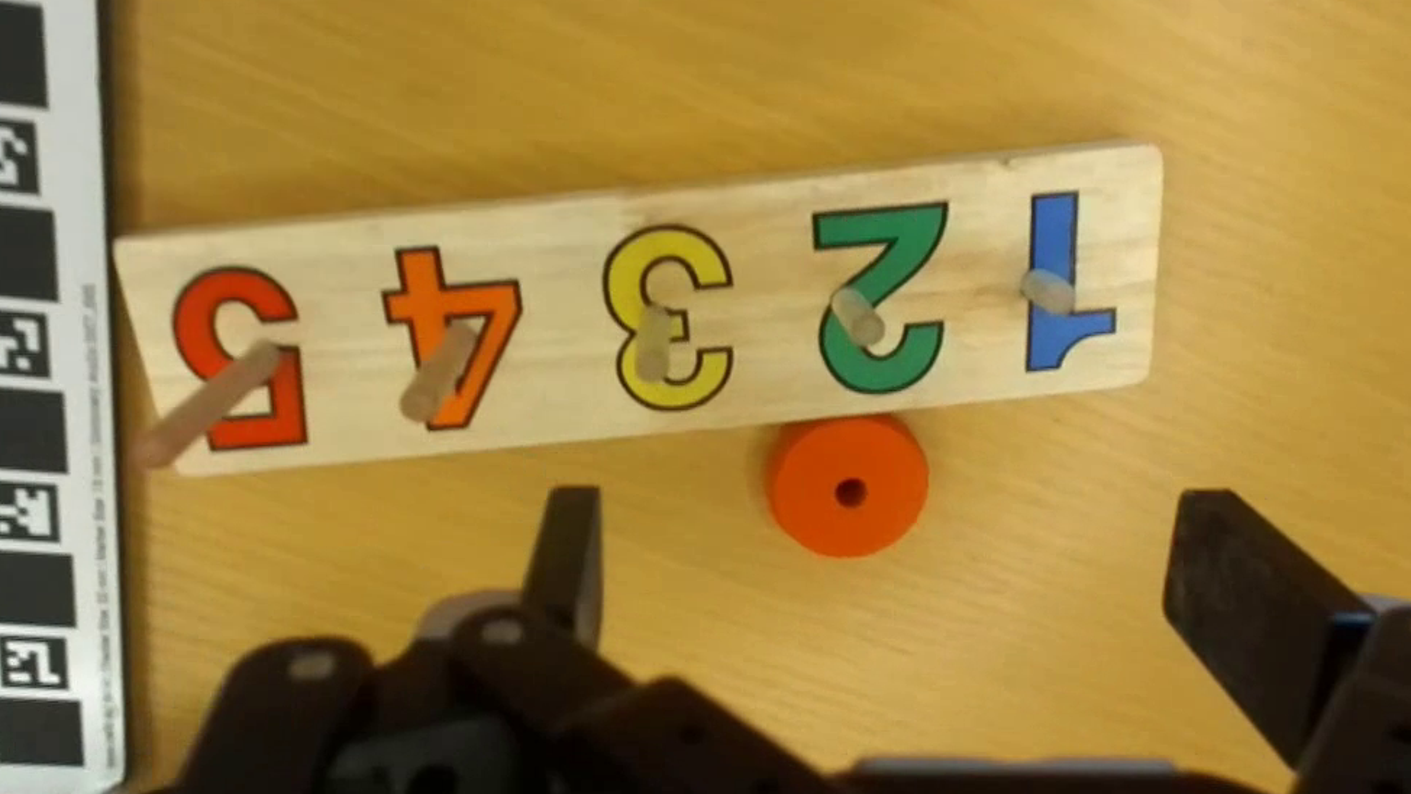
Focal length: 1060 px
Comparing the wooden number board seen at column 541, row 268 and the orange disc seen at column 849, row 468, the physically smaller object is the orange disc.
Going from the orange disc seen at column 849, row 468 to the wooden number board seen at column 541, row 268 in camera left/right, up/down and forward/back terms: 6.6 cm left, 4.3 cm up and 2.1 cm back.
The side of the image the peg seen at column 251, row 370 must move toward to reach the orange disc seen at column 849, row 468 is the right.
